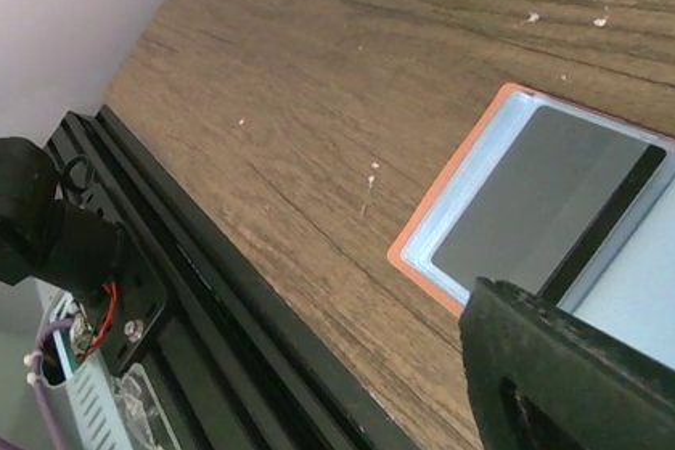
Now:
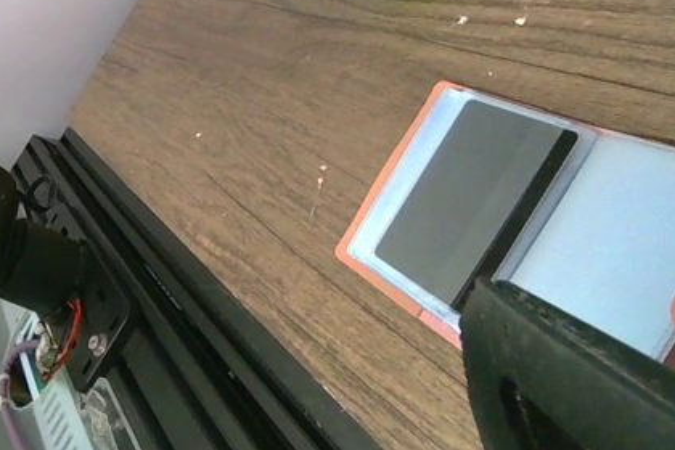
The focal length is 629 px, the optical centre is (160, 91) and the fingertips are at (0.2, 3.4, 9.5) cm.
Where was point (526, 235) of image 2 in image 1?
[601, 257]
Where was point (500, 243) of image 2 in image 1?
[572, 262]
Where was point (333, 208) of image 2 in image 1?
[385, 208]
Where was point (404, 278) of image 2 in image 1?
[461, 289]
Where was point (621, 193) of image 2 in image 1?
out of view
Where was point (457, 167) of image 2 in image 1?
[524, 177]
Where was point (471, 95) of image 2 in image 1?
[543, 100]
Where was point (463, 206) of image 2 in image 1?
[531, 219]
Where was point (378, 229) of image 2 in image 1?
[435, 235]
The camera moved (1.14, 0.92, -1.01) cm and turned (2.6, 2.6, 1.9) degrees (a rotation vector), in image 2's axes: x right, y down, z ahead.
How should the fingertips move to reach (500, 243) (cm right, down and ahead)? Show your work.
Same point in image 1: (572, 262)
Lens distortion: small
With the camera's turn undone = (572, 262) rotated by (-2.6, -2.6, -1.9) degrees = (543, 275)
Shift in x = 543 - 500 = 43 px
Pixels from centre = 543 - 160 = 383 px
Depth = (focal length * move right - pixels from centre * move ahead) / shift = (629 * 1.14 - 383 * (-1.01)) / 43 = (717.06 - (-386.83)) / 43 = 1103.89 / 43 = 25.7 cm
Right of the camera ≈ 14.1 cm
Down from the camera ≈ 6.2 cm
Offset = (right, down, depth) - fingertips = (14.1, 6.2, 25.7) - (0.2, 3.4, 9.5) = (13.9, 2.8, 16.2) cm
Between the fingers? no
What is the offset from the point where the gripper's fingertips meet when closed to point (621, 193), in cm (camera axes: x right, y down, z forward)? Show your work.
Same point in image 1: out of view, so can't triangulate
Depth ≈ 22.4 cm
Right of the camera ≈ 16.6 cm
Down from the camera ≈ 3.7 cm
Offset = (right, down, depth) - fingertips = (16.6, 3.7, 22.4) - (0.2, 3.4, 9.5) = (16.4, 0.3, 12.9) cm
Between the fingers? no
